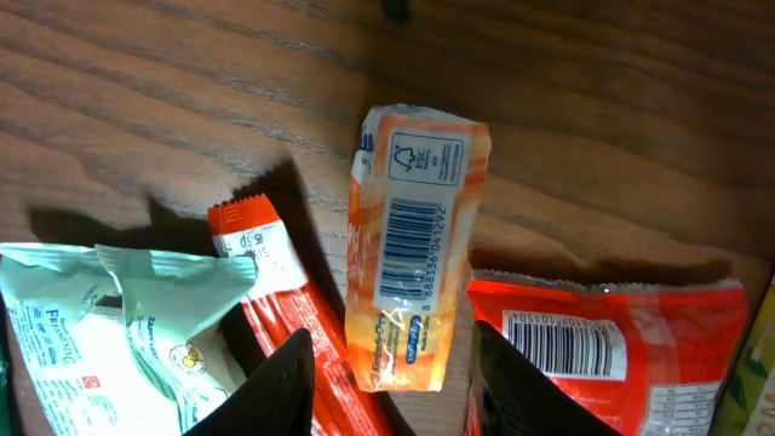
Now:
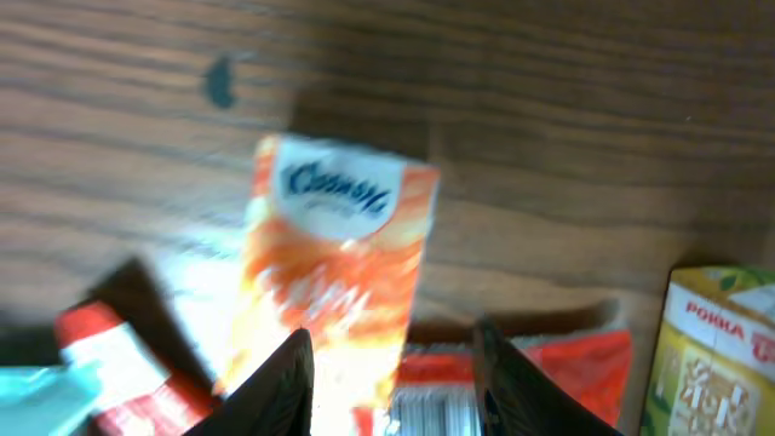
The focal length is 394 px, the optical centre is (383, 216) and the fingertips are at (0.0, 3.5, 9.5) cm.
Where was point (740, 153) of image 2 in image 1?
out of view
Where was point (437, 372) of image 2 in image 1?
[558, 305]
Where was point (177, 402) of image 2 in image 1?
[313, 305]
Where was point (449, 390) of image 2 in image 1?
[573, 322]
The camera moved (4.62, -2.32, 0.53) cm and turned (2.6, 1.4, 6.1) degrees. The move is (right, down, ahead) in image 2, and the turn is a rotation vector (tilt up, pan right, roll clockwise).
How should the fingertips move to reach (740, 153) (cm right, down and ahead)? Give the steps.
In image 1: out of view, so can't triangulate
Depth ~ 15.3 cm
Right of the camera = (x - centre x) * depth / focal length = (740 - 383) * 15.3 / 394 = 13.9 cm
Down from the camera = (y - centre y) * depth / focal length = (153 - 216) * 15.3 / 394 = -2.4 cm
Offset = (right, down, depth) - fingertips = (13.9, -2.4, 15.3) - (0.0, 3.5, 9.5) = (13.9, -5.9, 5.8) cm
Would the fingertips close on that exact spot? no
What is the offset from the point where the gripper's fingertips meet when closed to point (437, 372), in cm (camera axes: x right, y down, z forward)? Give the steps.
In image 1: (558, 305)
Lens distortion: small
With the camera's turn undone = (558, 305) rotated by (-2.6, -1.4, -6.1) degrees = (558, 304)
Parallax in x = 558 - 437 = 121 px
Pixels from centre = 558 - 383 = 175 px
Depth = (focal length * move right - pixels from centre * move ahead) / parallax = (394 * 4.62 - 175 * 0.53) / 121 = (1820.28 - 92.75) / 121 = 1727.53 / 121 = 14.3 cm
Right of the camera = (x - centre x) * depth / focal length = (437 - 383) * 14.3 / 394 = 2.0 cm
Down from the camera = (y - centre y) * depth / focal length = (372 - 216) * 14.3 / 394 = 5.7 cm
Offset = (right, down, depth) - fingertips = (2.0, 5.7, 14.3) - (0.0, 3.5, 9.5) = (2.0, 2.2, 4.8) cm
Would the fingertips close on that exact spot? no
